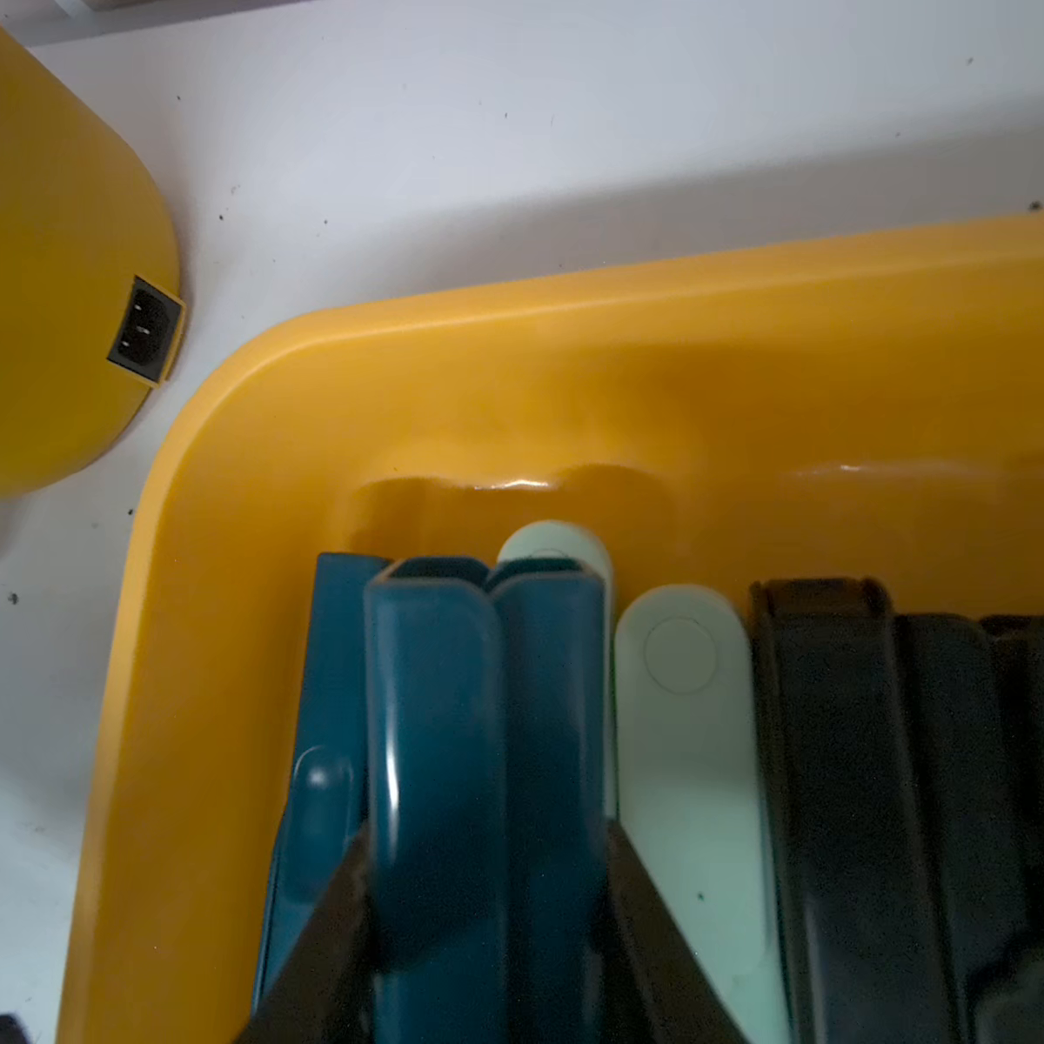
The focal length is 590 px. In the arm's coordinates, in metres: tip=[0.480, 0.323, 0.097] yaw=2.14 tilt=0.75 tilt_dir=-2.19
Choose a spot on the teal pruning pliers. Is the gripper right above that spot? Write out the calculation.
Teal pruning pliers: at (472, 723)
Going straight down, the gripper lands at: (493, 849)
Offset right in the image ≈ 0.008 m (as if seen from straight overhead; perspective puts the point's pixel left of the landing spot)
Offset up in the image ≈ 0.021 m
Image right, in the arm's axes = (cos(yaw), sin(yaw)) = (cos(2.14), sin(2.14)) = (-0.539, 0.842)
Image up, in the arm's axes = (-sin(yaw), cos(yaw)) = (-0.842, -0.539)
Move = offset right × image right + offset up × image up = 0.008 × (-0.539, 0.842) + 0.021 × (-0.842, -0.539) = (-0.022, -0.005) m
Goal = tip + move = (0.480, 0.323) + (-0.022, -0.005) = (0.458, 0.318) m
Distance to move = √((-0.022)² + (-0.005)²) = 0.023 m
Lined up (within 0.02 m)? 0.023 ≥ 0.02, so no
